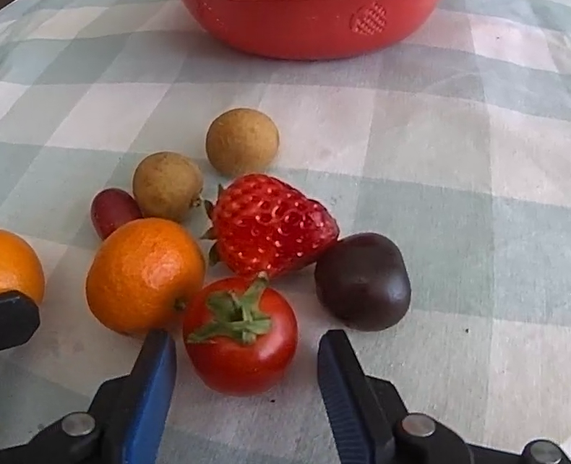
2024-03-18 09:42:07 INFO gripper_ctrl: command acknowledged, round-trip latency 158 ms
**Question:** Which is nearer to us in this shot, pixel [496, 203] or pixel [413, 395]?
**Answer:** pixel [413, 395]

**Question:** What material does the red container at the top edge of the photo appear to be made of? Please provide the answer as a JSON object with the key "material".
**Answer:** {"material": "plastic"}

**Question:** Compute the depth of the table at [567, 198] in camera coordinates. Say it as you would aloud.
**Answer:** sixteen centimetres

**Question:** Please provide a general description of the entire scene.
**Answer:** A group of small fruits, including a tomato, a strawberry, an orange citrus fruit and several round or oval items in brown and dark red tones, lies on a checked cloth. Part of a red container is visible at the top, and another orange fruit is partly visible at the left edge. The dark fingers of a gripper extend from the bottom of the photo, on either side of the tomato.

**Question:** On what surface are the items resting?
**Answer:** A pale checked tablecloth.

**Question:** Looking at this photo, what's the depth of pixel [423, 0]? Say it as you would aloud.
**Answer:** eighteen centimetres

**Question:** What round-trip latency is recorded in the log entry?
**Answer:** 158 ms

